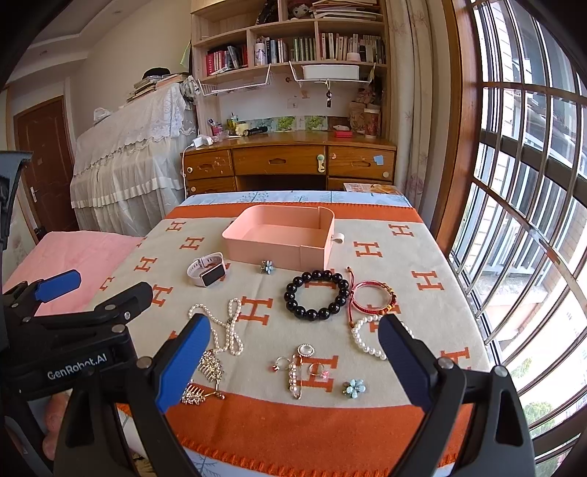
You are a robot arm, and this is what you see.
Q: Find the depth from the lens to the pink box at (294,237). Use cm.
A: 42.3 centimeters, roughly.
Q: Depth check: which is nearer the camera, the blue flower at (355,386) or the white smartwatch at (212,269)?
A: The blue flower is nearer.
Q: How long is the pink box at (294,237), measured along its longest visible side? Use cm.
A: I make the pink box at (294,237) about 20.7 centimeters.
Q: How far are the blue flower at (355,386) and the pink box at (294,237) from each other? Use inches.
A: 11.5 inches or so.
